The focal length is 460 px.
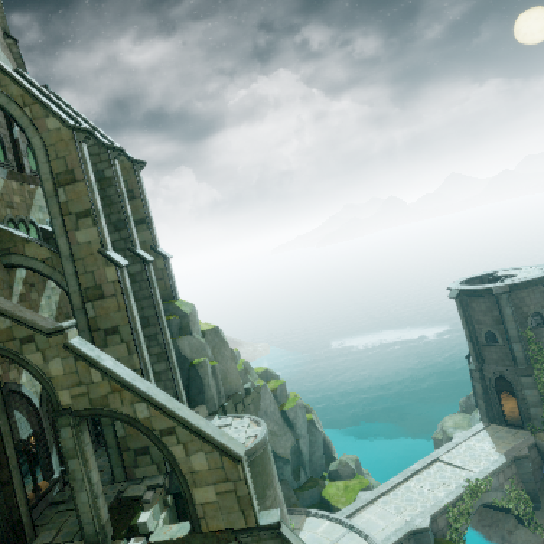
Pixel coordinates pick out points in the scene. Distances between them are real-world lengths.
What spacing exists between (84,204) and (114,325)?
18.3 ft

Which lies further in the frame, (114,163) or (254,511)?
(114,163)

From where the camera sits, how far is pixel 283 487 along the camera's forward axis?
31.6m

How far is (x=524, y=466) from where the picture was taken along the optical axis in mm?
32167

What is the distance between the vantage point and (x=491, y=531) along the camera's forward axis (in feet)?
109

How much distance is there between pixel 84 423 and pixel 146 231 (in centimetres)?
1439

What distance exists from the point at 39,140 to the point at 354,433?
172 ft

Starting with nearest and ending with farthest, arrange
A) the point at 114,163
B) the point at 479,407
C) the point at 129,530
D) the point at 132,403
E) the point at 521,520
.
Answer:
the point at 132,403, the point at 129,530, the point at 114,163, the point at 521,520, the point at 479,407

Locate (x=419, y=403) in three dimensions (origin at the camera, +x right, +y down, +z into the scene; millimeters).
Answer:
(19011, 17265, 67400)

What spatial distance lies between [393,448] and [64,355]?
1650 inches

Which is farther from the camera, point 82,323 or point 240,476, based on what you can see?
point 82,323

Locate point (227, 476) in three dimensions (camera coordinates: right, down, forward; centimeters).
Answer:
(-163, 677, 1595)

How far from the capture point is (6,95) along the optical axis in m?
19.1

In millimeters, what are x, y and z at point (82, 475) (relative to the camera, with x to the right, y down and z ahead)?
(-6669, 7045, 15888)

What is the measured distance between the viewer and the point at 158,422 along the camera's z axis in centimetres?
1585

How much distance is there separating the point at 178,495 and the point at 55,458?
19.7 feet

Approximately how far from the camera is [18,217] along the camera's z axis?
21.8 m

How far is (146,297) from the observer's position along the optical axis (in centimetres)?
2405

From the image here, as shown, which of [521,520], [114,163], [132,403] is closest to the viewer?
[132,403]

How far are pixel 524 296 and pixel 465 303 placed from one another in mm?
3667

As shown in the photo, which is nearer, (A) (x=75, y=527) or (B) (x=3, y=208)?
(A) (x=75, y=527)

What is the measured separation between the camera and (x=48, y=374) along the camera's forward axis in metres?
15.8

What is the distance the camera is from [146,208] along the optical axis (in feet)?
92.3
